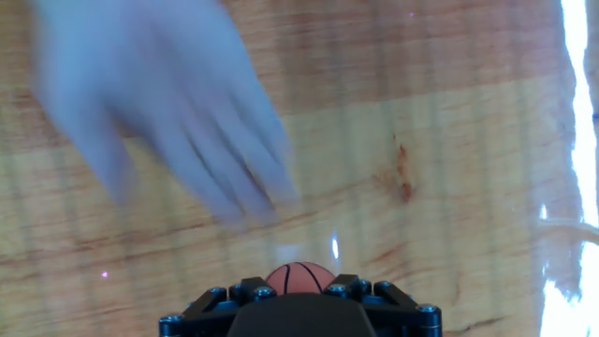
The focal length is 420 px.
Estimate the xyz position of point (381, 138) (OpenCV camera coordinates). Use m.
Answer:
(0.069, -0.032, 0.375)

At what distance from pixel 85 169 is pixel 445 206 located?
0.317 metres

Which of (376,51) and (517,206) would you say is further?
(517,206)

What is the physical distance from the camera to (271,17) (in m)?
0.355

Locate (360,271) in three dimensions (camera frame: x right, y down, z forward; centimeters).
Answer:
(5.3, 9.0, 38.9)

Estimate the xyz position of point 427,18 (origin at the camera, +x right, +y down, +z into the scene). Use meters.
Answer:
(0.107, -0.134, 0.365)

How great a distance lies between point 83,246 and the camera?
0.368 meters

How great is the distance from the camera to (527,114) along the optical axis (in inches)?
15.05

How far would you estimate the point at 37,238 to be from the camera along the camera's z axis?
1.193ft

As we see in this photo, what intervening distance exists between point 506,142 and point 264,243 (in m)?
0.237

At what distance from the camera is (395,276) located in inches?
15.45

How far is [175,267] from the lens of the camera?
1.233 feet

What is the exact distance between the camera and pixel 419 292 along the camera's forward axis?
39.6 centimetres

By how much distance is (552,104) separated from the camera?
0.383m

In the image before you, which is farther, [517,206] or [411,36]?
[517,206]

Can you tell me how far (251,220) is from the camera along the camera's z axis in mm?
376

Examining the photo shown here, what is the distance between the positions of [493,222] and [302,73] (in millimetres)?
222

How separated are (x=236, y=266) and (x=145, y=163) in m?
0.120

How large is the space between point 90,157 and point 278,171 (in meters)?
0.159

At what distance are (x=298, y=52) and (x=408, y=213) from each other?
0.174m
